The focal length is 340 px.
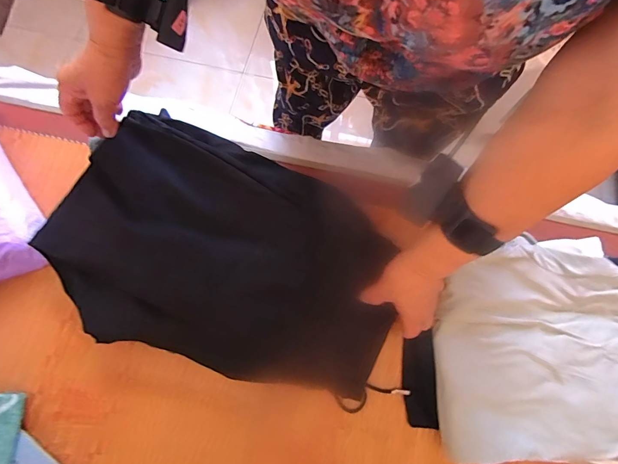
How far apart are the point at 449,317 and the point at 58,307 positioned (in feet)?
1.792

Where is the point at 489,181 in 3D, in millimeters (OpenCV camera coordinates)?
(156, -43, 293)

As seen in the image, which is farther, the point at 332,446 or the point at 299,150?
the point at 299,150

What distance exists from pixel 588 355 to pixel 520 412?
4.74 inches

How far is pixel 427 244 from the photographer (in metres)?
0.346

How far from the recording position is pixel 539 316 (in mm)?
438

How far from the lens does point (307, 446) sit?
0.451m

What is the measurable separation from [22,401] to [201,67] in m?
1.086

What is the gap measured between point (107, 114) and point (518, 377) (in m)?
0.590

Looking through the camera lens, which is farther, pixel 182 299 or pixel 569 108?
pixel 182 299

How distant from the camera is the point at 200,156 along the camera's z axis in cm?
45.9

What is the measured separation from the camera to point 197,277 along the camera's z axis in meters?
0.459

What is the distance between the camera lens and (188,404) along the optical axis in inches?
18.33

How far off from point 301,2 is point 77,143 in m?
0.489

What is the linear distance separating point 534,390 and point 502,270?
14.7 centimetres

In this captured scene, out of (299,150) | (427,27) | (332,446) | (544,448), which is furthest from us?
(299,150)

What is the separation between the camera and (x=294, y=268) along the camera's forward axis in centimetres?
49.0

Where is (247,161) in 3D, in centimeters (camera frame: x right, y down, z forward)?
(-8.2, -9.5, 47.0)

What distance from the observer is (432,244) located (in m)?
0.340

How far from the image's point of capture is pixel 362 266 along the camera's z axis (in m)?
0.506

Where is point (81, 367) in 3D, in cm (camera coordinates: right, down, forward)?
(-31.3, 18.7, 48.4)

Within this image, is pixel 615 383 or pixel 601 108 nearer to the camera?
pixel 601 108

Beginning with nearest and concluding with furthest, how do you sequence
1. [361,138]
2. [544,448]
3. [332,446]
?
[544,448] → [332,446] → [361,138]
